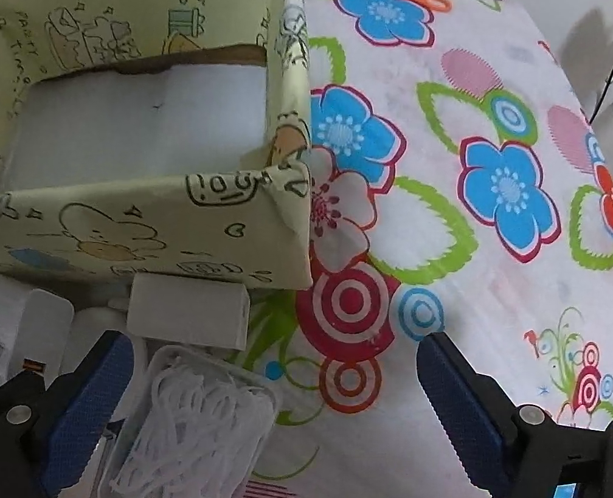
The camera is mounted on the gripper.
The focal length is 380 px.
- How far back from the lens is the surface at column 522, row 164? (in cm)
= 21.9
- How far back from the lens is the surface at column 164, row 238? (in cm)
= 10.2
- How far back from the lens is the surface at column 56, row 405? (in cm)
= 6.5
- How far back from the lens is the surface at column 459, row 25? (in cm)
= 26.4
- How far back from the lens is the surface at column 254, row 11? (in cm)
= 18.1
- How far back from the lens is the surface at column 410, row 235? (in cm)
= 19.5
